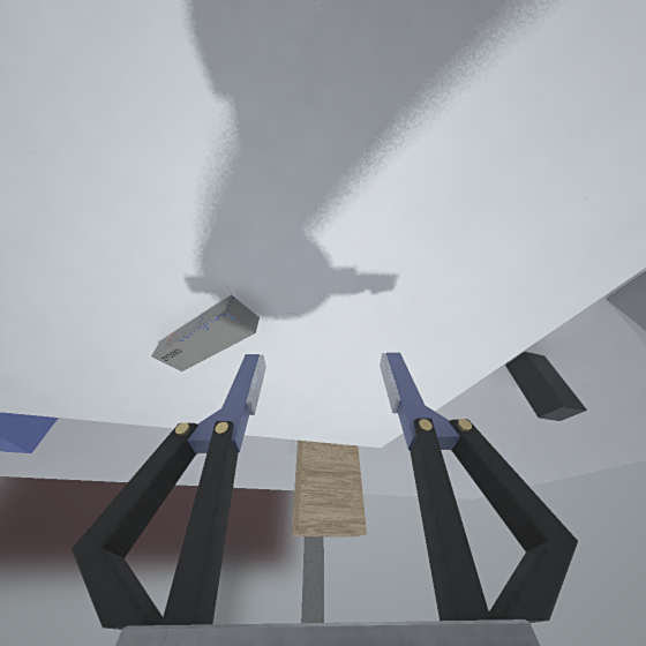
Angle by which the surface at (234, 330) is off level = 0°
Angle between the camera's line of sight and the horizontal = 44°
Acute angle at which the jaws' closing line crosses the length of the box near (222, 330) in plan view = 34°
